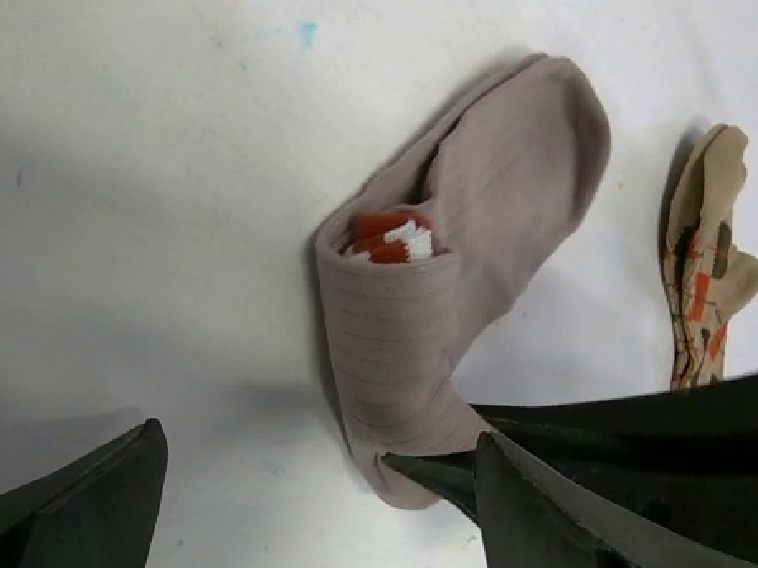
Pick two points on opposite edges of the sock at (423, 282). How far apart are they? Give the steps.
Real span ~ 14.3 cm
Endpoints: (350, 445), (524, 59)
Apparent span = sqrt((524 - 350)**2 + (445 - 59)**2) = 423 px
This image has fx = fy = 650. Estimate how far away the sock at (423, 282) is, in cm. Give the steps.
Distance = focal length * real span / apparent span = 650 * 14.3 / 423 = 22.0 cm
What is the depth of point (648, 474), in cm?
16.8
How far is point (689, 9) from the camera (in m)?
0.31
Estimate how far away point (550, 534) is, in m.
0.10
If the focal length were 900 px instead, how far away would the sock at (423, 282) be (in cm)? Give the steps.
Distance = focal length * real span / apparent span = 900 * 14.3 / 423 = 30.4 cm
